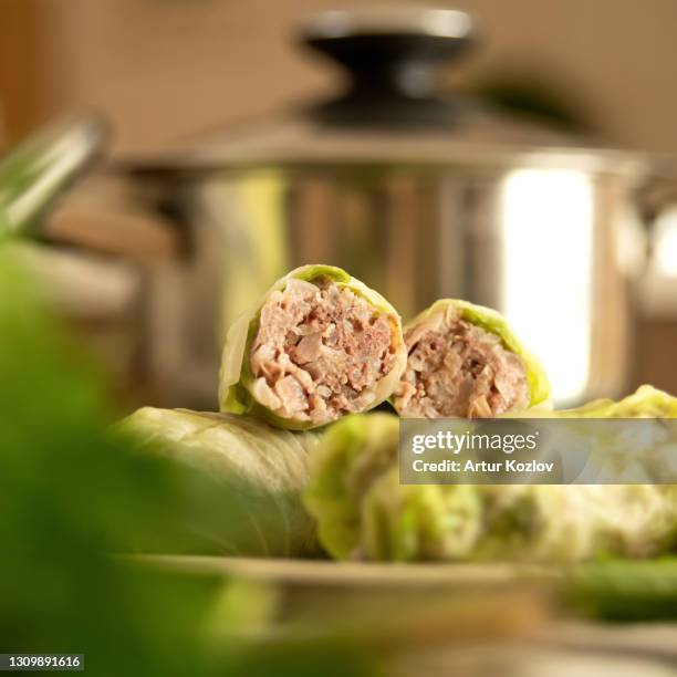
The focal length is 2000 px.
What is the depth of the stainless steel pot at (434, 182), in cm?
96.6
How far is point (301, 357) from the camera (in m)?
0.507
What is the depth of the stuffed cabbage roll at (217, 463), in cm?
47.1
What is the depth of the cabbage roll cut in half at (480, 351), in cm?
51.4
